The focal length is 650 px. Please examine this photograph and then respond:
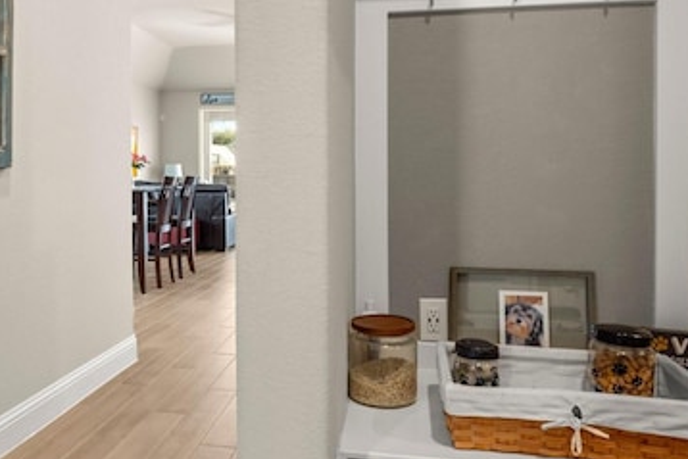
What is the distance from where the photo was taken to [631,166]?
1557 millimetres

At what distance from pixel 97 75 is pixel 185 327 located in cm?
199

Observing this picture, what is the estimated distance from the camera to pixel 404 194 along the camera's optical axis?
161 cm

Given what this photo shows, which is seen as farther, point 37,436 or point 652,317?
point 37,436

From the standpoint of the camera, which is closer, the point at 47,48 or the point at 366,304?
the point at 366,304

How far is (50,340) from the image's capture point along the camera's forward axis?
108 inches

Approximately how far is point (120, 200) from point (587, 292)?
2534 mm

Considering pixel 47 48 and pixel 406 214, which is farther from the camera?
pixel 47 48

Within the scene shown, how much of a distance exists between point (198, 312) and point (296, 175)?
13.2 feet

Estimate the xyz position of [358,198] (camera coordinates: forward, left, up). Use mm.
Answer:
(1598, -30, 78)

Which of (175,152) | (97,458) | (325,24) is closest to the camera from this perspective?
(325,24)

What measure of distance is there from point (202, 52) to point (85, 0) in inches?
314

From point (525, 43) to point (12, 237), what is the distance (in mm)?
2001

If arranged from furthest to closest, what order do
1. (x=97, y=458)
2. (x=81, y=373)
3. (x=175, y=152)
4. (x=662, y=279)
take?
(x=175, y=152) > (x=81, y=373) > (x=97, y=458) > (x=662, y=279)

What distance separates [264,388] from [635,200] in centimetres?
96

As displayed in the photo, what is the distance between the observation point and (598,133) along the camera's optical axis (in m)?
1.56

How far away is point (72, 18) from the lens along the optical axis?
2.82 metres

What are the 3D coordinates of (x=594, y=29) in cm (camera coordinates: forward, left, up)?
(154, -57, 46)

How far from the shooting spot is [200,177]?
454 inches

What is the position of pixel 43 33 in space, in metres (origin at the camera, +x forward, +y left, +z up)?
(2.58, 1.28, 0.83)

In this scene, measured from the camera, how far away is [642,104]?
1.54m

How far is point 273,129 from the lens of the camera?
3.58 feet

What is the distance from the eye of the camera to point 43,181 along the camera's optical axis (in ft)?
8.69
